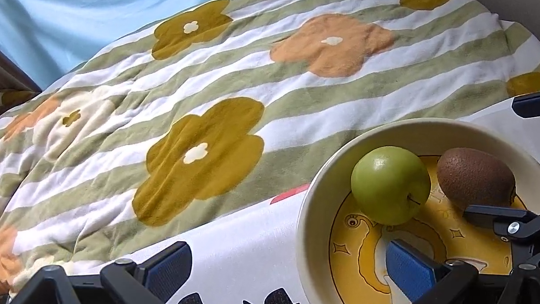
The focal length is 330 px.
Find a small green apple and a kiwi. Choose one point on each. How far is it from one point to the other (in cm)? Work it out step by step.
Small green apple: pixel (389, 181), depth: about 21.0 cm
Kiwi: pixel (471, 177), depth: about 21.2 cm
Gap across the image: about 6.5 cm
Depth gap = 21.2 - 21.0 = 0.2 cm
Distance = sqrt(gap across the image^2 + depth gap^2) = sqrt(6.5^2 + 0.2^2) = 6.5 cm
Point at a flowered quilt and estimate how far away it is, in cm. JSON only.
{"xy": [218, 108], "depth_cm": 66.1}
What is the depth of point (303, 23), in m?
0.83
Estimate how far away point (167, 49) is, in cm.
89.9
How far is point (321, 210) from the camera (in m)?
0.24
